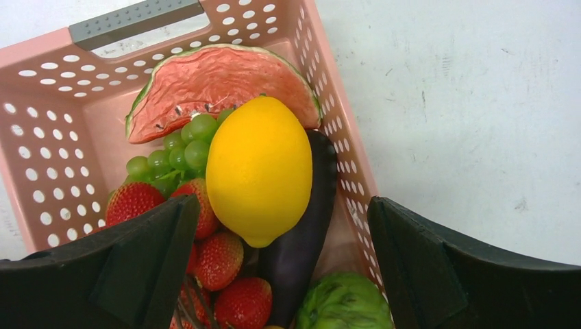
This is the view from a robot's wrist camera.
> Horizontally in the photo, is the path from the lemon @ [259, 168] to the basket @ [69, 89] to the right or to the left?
left
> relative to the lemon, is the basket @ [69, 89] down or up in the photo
up
